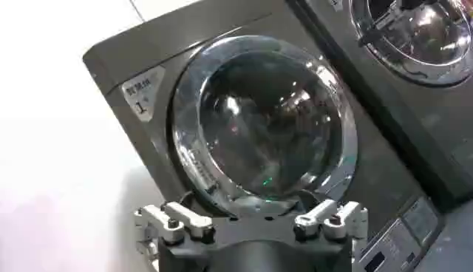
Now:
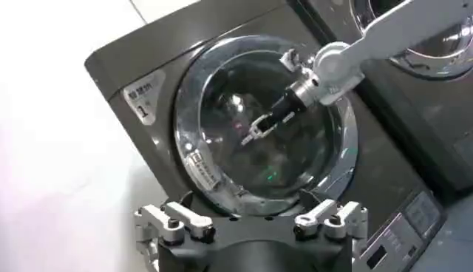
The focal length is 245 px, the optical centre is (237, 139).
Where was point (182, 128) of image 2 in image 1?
[181, 128]
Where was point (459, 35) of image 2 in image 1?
[455, 45]
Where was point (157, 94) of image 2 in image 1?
[156, 91]
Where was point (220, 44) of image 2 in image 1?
[220, 43]
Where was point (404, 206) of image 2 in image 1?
[403, 212]
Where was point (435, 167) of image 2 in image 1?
[434, 173]
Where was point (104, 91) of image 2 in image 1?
[102, 86]
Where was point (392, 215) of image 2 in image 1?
[390, 221]
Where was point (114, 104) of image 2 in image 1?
[111, 100]
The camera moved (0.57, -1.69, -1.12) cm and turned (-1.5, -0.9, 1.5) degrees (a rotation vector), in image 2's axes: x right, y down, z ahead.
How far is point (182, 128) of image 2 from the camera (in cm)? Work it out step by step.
Same point in image 1: (181, 128)
Lens distortion: small
With the camera's turn undone = (181, 128) rotated by (1.5, 0.9, -1.5) degrees = (185, 123)
Shift in y = 123 - 128 = -5 px, too small to triangulate
Depth ≈ 61.8 cm
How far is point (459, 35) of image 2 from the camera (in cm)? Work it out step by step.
Same point in image 1: (455, 45)
Lens distortion: small
With the camera's turn undone = (455, 45) rotated by (1.5, 0.9, -1.5) degrees = (462, 30)
Shift in y = 30 - 35 = -5 px, too small to triangulate
Depth ≈ 92.5 cm
